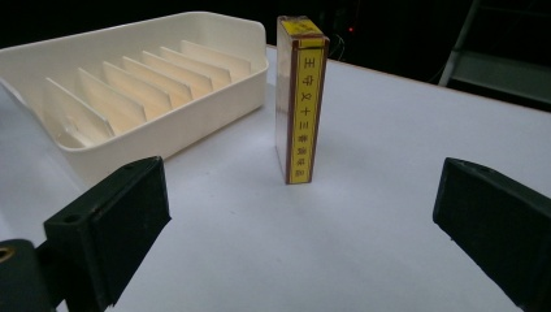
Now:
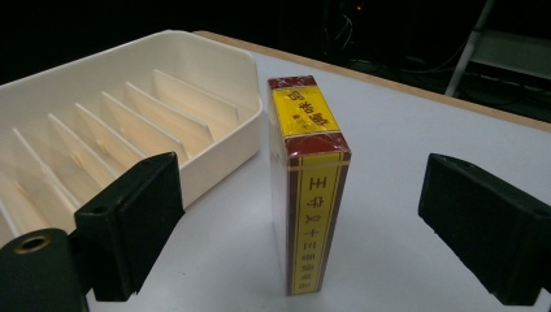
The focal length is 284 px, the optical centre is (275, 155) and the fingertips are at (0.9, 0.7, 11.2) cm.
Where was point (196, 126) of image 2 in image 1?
[217, 73]
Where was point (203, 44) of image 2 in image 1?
[223, 21]
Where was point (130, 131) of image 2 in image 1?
[155, 81]
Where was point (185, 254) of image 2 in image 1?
[207, 162]
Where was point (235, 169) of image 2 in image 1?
[245, 116]
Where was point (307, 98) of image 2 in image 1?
[304, 23]
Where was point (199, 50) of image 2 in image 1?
[220, 25]
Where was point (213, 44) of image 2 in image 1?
[231, 20]
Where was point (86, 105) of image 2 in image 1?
[115, 63]
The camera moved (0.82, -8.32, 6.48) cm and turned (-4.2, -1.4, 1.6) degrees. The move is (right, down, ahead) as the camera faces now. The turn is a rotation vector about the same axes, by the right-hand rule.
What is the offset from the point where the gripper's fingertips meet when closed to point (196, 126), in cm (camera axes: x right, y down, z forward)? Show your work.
Match in image 1: (217, 73)
Lens distortion: small
With the camera's turn undone = (217, 73) rotated by (4.2, 1.4, -1.6) degrees = (220, 52)
Shift in y = 52 - 126 = -74 px
Pixels from centre = 52 - 155 = -103 px
Depth = (focal length * move down - pixels from centre * move ahead) / shift = (284 * (-8.32) - (-103) * 6.48) / (-74) = (-2362.88 - (-667.44)) / (-74) = -1695.44 / (-74) = 22.9 cm
Right of the camera = (x - centre x) * depth / focal length = (196 - 275) * 22.9 / 284 = -6.4 cm
Down from the camera = (y - centre y) * depth / focal length = (126 - 155) * 22.9 / 284 = -2.3 cm
Offset = (right, down, depth) - fingertips = (-6.4, -2.3, 22.9) - (0.9, 0.7, 11.2) = (-7.3, -3.0, 11.7) cm
Would closing now pinch that exact spot? no
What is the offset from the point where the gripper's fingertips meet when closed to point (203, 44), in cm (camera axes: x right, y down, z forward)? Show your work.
Match in image 1: (223, 21)
Lens distortion: small
With the camera's turn undone = (223, 21) rotated by (4.2, 1.4, -1.6) degrees = (224, -3)
Shift in y = -3 - 44 = -47 px
Pixels from centre = -3 - 155 = -158 px
Depth = (focal length * move down - pixels from centre * move ahead) / shift = (284 * (-8.32) - (-158) * 6.48) / (-47) = (-2362.88 - (-1023.84)) / (-47) = -1339.04 / (-47) = 28.5 cm
Right of the camera = (x - centre x) * depth / focal length = (203 - 275) * 28.5 / 284 = -7.2 cm
Down from the camera = (y - centre y) * depth / focal length = (44 - 155) * 28.5 / 284 = -11.1 cm
Offset = (right, down, depth) - fingertips = (-7.2, -11.1, 28.5) - (0.9, 0.7, 11.2) = (-8.1, -11.8, 17.3) cm
Would closing now pinch that exact spot? no
